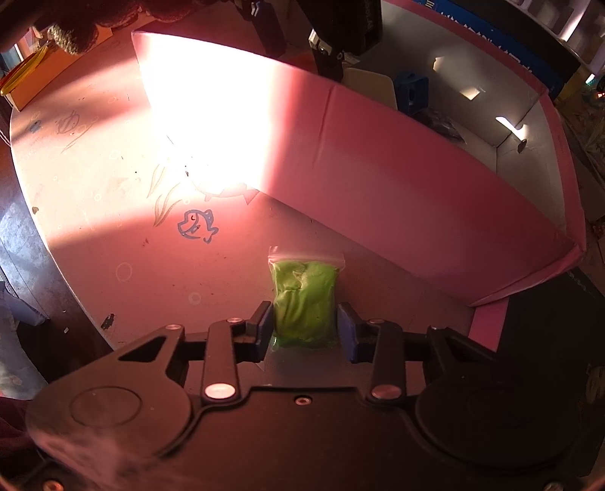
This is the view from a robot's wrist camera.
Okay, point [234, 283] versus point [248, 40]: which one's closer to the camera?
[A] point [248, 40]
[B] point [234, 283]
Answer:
B
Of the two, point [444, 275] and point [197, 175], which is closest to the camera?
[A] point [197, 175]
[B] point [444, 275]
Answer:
B
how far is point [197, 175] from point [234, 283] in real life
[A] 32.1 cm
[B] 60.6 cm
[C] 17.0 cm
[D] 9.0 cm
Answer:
D
